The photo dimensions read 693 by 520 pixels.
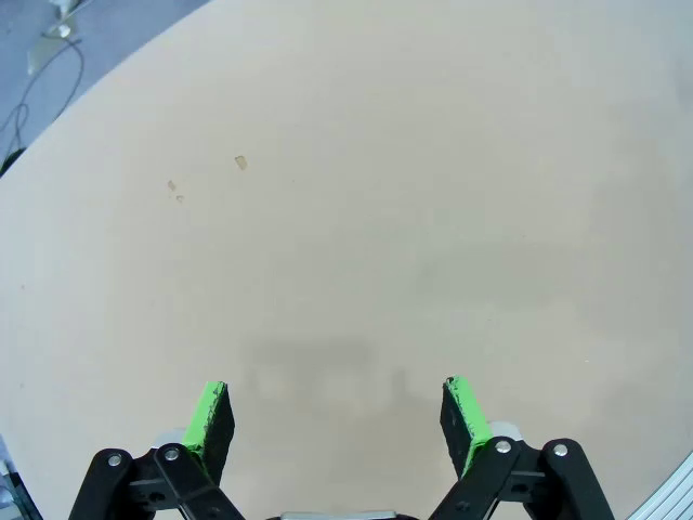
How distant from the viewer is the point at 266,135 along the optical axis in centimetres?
28.2

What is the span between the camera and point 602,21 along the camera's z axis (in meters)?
0.269

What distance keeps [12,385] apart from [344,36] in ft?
1.394

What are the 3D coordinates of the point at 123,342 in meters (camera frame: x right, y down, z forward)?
(-0.162, 0.056, 0.263)

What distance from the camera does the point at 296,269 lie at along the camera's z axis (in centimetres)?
26.3

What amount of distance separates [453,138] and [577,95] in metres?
0.125

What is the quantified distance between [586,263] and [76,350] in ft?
1.291

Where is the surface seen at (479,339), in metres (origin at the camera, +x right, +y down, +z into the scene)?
(0.092, 0.046, 0.243)

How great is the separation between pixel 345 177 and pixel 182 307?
0.148 meters

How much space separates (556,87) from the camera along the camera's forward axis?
10.32 inches

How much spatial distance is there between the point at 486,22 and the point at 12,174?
18.76 inches

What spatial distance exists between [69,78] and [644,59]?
2.814 m

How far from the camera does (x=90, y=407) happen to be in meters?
0.251

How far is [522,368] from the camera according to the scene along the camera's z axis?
23.6 centimetres

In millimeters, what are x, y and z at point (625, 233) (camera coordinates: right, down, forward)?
(218, -27, 243)

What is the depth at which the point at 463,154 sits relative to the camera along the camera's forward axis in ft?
0.855

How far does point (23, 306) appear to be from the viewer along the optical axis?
272 mm

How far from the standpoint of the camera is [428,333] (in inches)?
9.70
